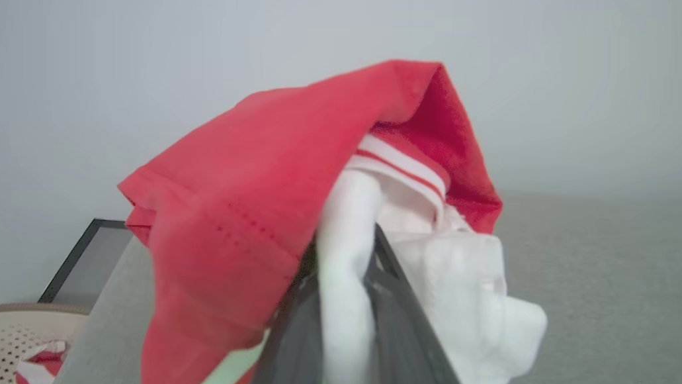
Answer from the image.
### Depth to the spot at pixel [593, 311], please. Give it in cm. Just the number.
28.9

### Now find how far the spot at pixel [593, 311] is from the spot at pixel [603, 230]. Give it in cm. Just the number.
11.9

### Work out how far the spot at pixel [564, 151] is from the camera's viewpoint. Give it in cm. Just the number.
44.6

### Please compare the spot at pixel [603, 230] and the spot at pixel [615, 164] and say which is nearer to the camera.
spot at pixel [603, 230]

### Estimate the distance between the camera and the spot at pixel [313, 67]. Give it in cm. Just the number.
39.6

